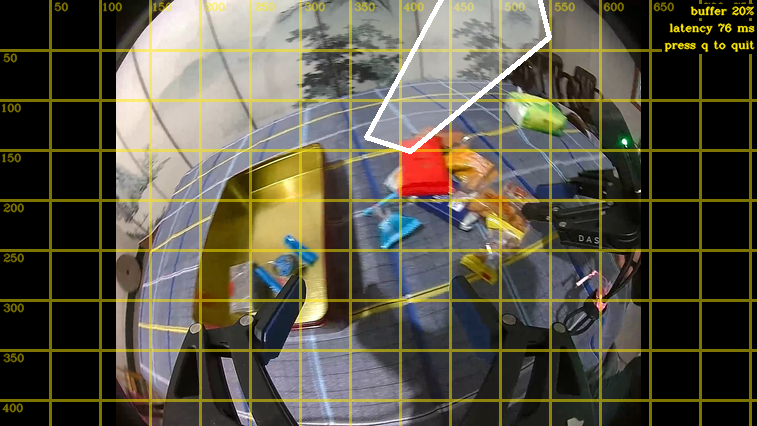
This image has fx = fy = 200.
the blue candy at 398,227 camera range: 0.202 m
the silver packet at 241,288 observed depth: 0.170 m
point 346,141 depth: 0.337 m
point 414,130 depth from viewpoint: 0.330 m
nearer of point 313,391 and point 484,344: Point 484,344
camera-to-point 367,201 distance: 0.247 m
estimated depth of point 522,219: 0.179 m
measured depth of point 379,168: 0.280 m
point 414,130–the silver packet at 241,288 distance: 0.352 m
